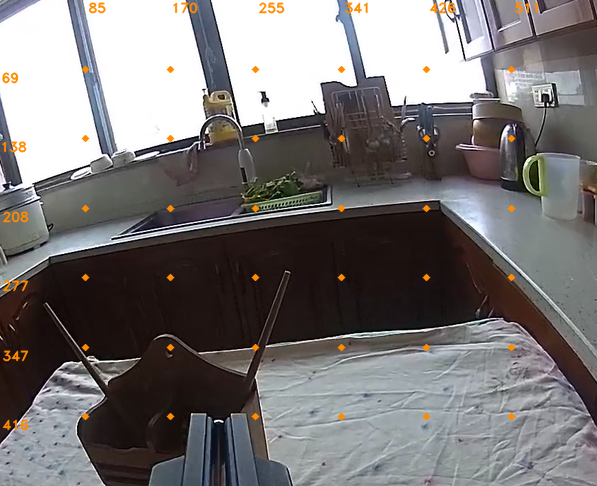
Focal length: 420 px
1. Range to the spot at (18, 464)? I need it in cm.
About 42 centimeters.
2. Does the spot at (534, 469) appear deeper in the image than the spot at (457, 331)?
Nope.
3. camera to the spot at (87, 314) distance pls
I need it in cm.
About 152 centimeters.
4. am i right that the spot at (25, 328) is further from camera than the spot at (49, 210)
Nope.
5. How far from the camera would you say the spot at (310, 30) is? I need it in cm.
About 189 centimeters.
